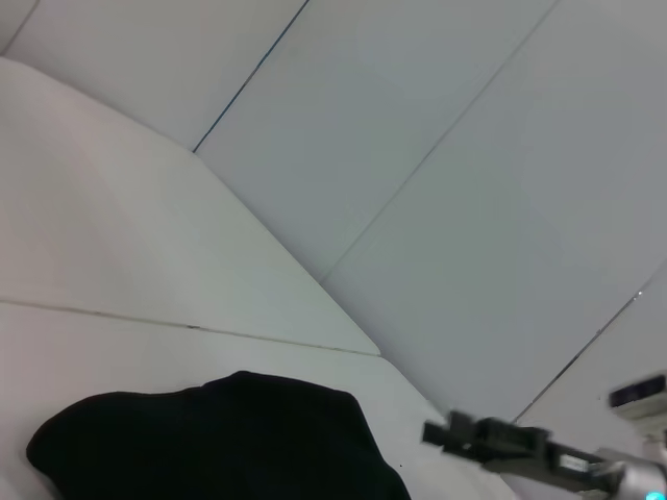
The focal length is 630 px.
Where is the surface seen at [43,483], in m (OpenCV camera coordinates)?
(-0.140, 0.114, 0.317)

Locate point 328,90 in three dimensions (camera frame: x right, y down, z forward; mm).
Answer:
(5, -281, 1089)

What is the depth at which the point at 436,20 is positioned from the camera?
1008 millimetres

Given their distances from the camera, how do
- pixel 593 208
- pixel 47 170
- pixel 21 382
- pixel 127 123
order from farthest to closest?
pixel 127 123 → pixel 593 208 → pixel 47 170 → pixel 21 382

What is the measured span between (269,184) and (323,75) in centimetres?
21.1

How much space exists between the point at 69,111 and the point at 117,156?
0.10m

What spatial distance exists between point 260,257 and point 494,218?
348 millimetres

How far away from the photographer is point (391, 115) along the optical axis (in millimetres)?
1028

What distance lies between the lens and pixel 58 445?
0.33 metres

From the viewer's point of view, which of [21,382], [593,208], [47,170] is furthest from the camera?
[593,208]

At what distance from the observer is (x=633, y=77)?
0.86 meters

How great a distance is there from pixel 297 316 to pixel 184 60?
0.51 meters

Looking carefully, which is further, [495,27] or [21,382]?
[495,27]

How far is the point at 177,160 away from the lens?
106.3 centimetres

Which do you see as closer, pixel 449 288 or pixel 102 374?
pixel 102 374

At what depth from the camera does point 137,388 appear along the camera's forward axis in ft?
1.45

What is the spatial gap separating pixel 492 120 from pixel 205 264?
19.17 inches

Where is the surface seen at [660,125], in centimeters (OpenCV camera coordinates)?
(43.9, -16.9, 84.2)

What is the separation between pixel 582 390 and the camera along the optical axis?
84.6 centimetres

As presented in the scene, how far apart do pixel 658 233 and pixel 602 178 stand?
3.98 inches

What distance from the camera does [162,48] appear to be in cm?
102.5

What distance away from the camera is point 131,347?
19.01 inches

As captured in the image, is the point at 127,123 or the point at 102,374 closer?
the point at 102,374
